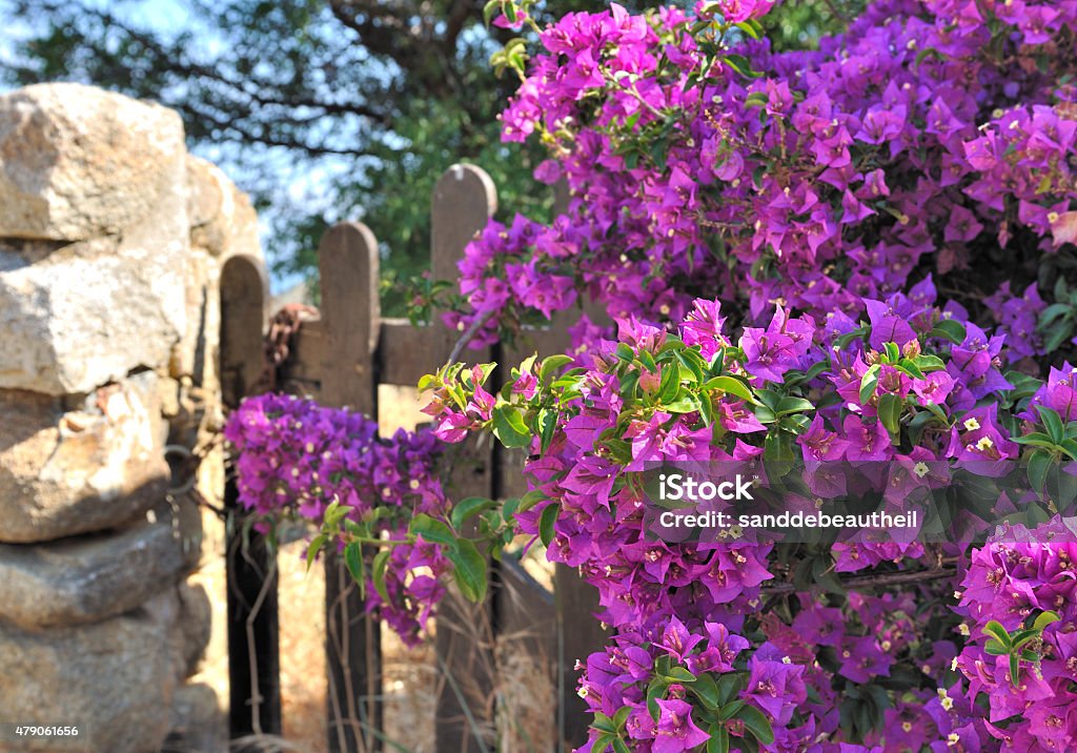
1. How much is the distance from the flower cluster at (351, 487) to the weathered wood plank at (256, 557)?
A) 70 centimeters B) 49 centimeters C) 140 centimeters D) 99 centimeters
A
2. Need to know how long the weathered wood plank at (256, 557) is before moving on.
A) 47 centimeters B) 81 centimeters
B
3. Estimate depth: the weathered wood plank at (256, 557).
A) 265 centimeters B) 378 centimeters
A
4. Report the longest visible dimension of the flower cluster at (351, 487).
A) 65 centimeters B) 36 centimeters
B
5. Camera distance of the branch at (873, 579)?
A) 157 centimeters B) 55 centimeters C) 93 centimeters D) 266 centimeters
A
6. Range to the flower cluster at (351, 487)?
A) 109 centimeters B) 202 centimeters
B
